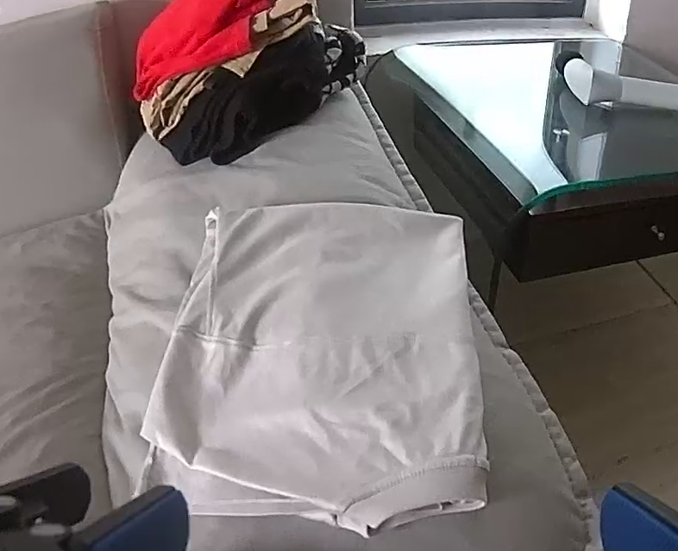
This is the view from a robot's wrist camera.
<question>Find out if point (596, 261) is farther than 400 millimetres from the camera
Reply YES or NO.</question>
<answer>YES</answer>
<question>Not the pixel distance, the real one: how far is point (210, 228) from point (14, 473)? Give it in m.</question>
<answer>0.265 metres</answer>
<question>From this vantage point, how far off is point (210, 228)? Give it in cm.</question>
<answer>56.1 centimetres</answer>
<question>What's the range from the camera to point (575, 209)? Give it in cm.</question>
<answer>64.0 centimetres</answer>
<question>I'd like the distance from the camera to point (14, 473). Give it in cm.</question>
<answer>42.3 centimetres</answer>
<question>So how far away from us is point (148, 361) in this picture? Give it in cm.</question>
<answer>48.6 centimetres</answer>
